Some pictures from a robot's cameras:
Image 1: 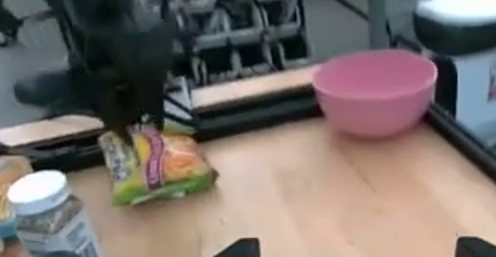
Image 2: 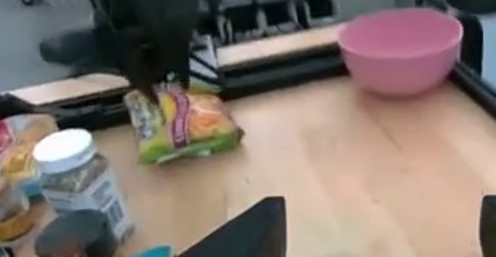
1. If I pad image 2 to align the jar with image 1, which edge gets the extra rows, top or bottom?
Top.
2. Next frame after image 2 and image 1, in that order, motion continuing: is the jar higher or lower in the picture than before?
Lower.
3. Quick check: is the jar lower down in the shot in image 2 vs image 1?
No.
